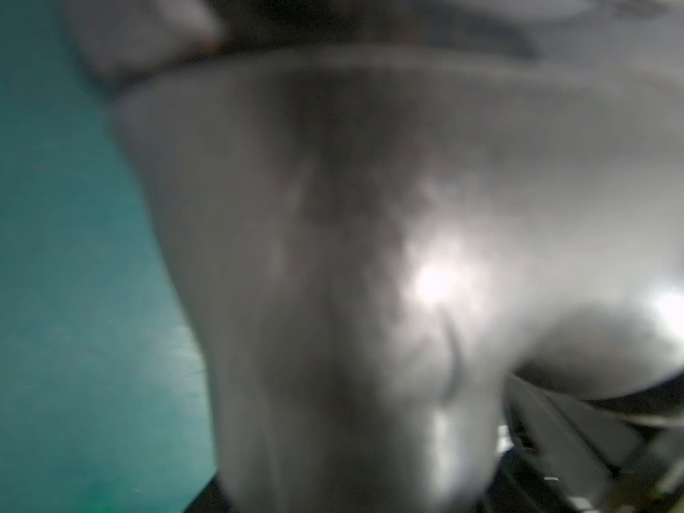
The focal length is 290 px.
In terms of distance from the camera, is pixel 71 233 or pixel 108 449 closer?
pixel 71 233

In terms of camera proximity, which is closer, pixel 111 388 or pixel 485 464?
pixel 485 464

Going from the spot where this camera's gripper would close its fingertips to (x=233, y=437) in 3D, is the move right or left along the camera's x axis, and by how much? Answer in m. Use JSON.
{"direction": "left", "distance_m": 0.035}

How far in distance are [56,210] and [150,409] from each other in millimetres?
161

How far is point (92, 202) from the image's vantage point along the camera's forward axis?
0.216 m

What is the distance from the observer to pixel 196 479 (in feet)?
0.215

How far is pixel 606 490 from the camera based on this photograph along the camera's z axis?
145 mm

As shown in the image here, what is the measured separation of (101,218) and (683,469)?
0.381 metres

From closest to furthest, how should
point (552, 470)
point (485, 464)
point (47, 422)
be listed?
point (485, 464) < point (552, 470) < point (47, 422)

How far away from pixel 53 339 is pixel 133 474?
0.128 metres

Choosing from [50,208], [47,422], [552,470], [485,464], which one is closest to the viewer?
[485,464]

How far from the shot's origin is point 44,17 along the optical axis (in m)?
0.190

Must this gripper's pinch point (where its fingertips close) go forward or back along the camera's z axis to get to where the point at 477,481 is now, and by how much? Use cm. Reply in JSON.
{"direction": "back", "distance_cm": 2.3}

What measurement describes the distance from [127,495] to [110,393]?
0.093 m

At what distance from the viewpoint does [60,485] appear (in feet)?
0.808

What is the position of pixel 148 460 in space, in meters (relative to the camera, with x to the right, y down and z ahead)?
(-0.167, 0.165, 0.261)

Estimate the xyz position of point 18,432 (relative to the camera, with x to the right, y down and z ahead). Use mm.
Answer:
(-242, 124, 231)

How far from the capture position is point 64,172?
208 mm

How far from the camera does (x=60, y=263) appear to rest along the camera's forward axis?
218 mm

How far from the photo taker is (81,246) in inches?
8.64

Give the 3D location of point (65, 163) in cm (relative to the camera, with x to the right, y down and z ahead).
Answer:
(-19.0, -6.0, 20.8)

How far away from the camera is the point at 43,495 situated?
0.801ft

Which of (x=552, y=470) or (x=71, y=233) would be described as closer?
(x=552, y=470)

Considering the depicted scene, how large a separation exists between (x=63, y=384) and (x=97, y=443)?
5.5 centimetres

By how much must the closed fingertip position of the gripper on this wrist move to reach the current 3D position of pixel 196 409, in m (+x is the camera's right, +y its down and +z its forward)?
(-0.134, 0.078, 0.169)

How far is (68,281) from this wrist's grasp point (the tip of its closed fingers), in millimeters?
242

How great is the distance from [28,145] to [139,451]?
9.23 inches
